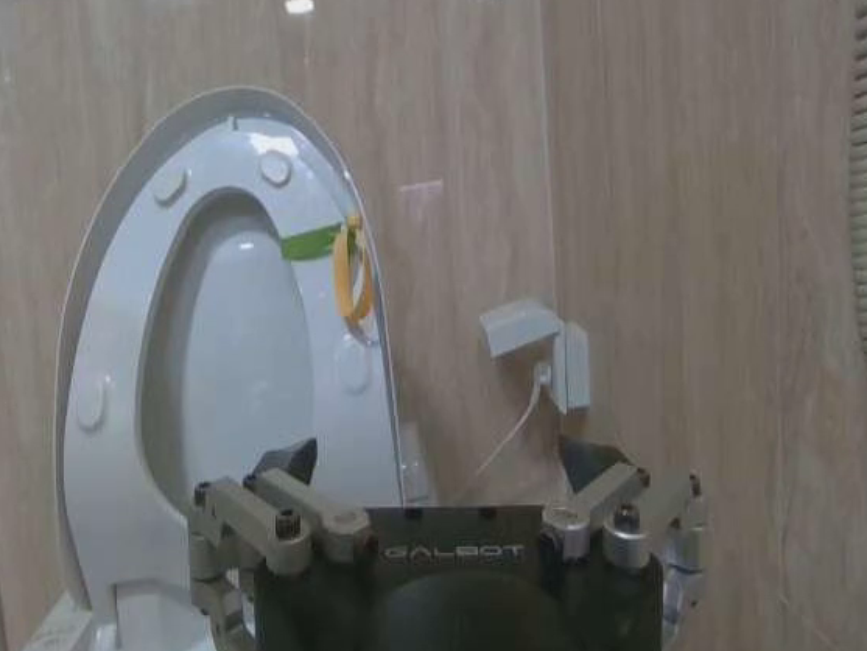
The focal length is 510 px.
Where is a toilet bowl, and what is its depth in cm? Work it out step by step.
Pixel: (209, 349)
Opposite edges: (58, 365), (392, 405)
Size in the image = √((392 - 58)² + (405 - 365)²) = 336 px
Actual size ≈ 38.3 cm
Depth = focal length × actual size / size in the image = 510 × 38.3 / 336 = 58.1 cm
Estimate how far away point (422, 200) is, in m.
0.916
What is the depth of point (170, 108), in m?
0.883
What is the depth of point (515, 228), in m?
0.925
